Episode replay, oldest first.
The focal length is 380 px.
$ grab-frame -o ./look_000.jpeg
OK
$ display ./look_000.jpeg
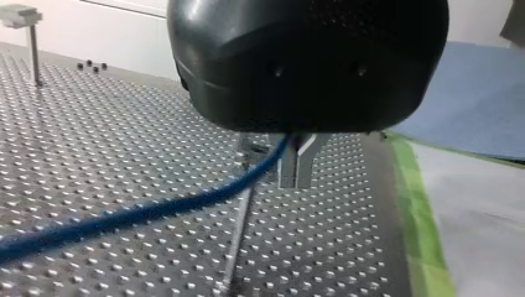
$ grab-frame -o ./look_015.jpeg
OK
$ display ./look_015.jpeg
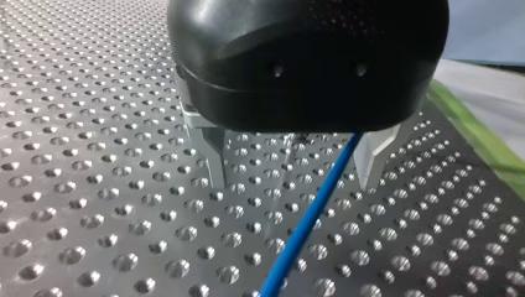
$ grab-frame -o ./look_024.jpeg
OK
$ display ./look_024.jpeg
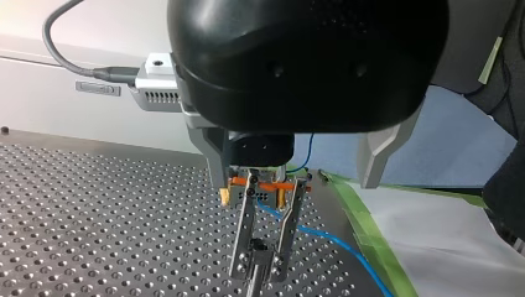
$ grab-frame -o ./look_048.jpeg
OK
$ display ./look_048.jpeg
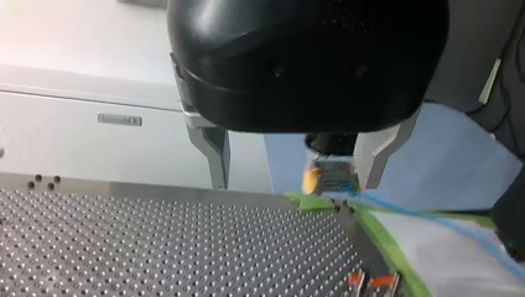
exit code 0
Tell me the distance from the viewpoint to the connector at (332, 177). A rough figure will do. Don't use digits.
Three hundred ninety-four millimetres
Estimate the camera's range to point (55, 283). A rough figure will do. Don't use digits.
Four hundred twenty-three millimetres
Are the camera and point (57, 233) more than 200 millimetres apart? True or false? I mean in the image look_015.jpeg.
False
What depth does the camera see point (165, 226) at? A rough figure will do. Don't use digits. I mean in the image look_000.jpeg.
Three hundred forty-nine millimetres
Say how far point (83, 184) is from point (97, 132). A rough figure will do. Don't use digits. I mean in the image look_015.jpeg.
Fifty-two millimetres
